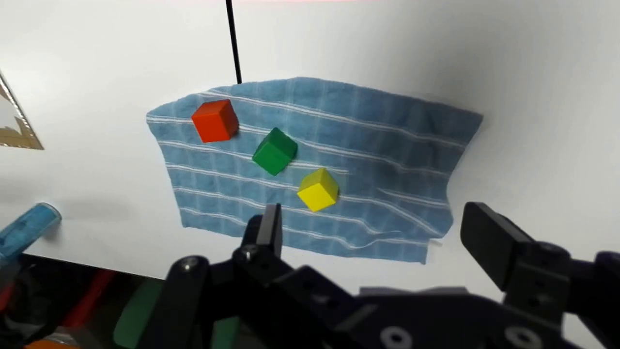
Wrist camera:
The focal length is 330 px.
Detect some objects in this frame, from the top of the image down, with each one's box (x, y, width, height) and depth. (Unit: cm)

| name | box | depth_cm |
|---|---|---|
| blue striped cloth | [146, 78, 336, 185] | 54.3 |
| red cube | [191, 99, 48, 44] | 51.8 |
| green cube | [252, 127, 45, 48] | 52.9 |
| yellow cube | [297, 168, 42, 44] | 55.9 |
| blue cylinder | [0, 203, 62, 64] | 81.2 |

